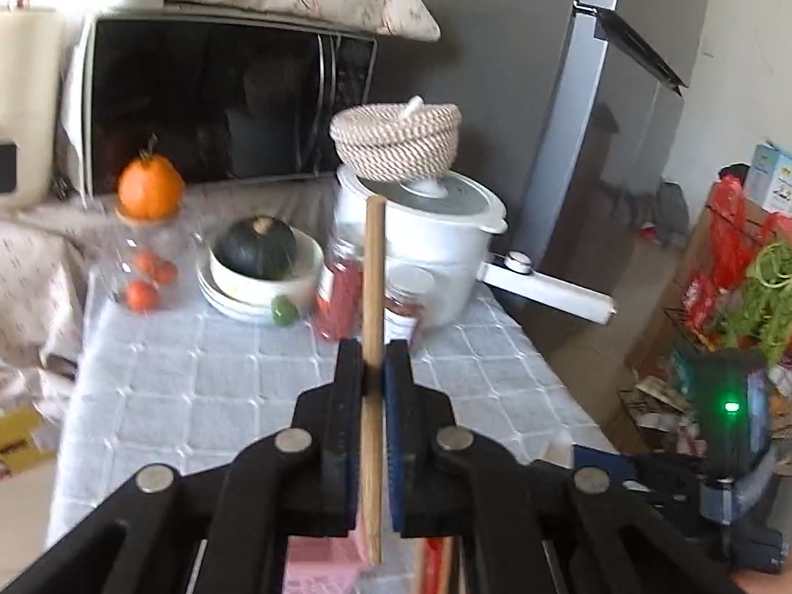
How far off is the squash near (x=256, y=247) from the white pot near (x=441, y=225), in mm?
228
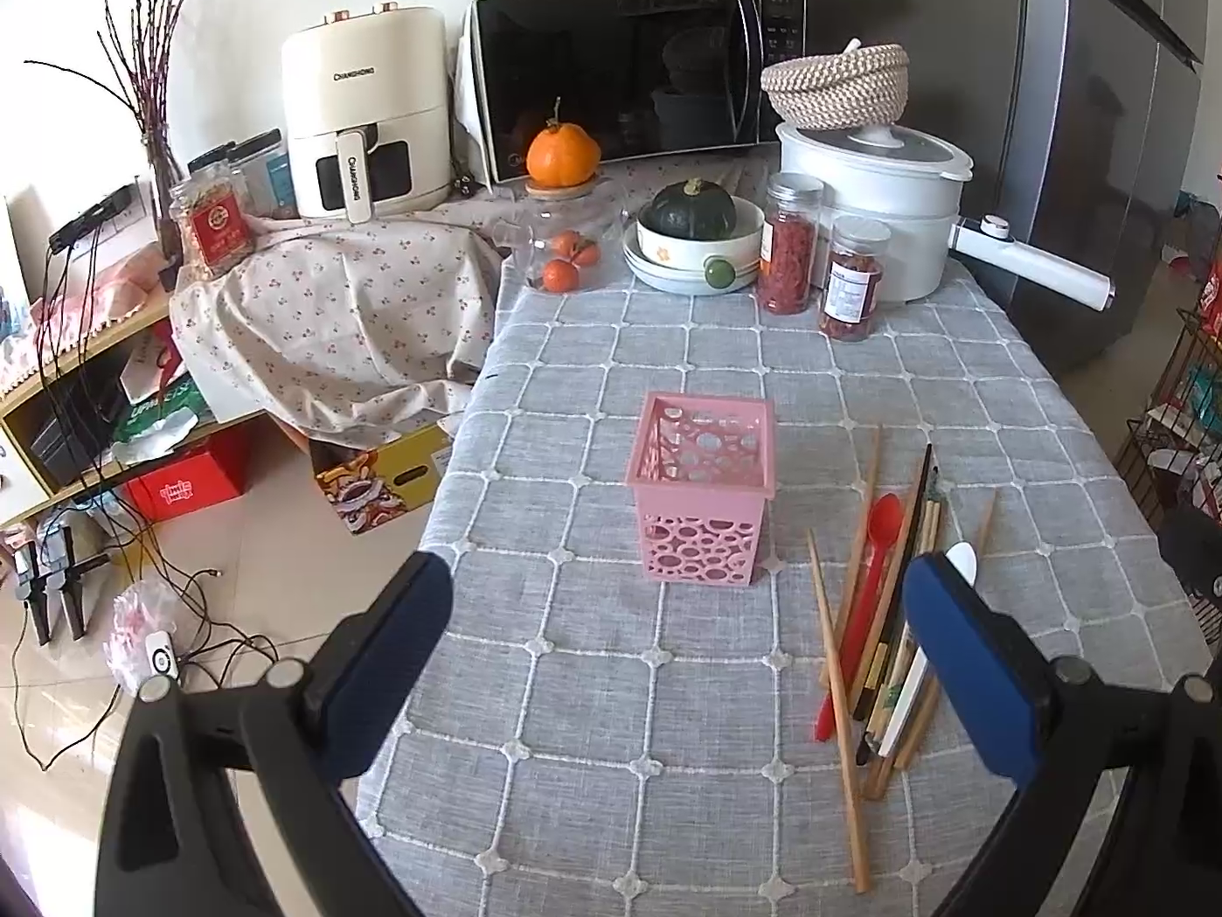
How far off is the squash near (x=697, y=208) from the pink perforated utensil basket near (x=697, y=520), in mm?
392
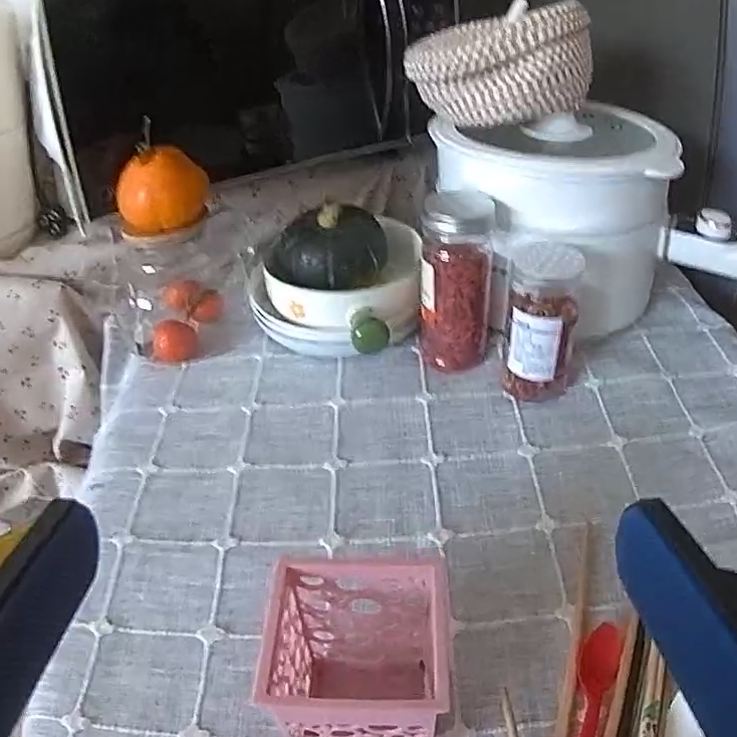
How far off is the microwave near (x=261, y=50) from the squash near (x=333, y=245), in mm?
221
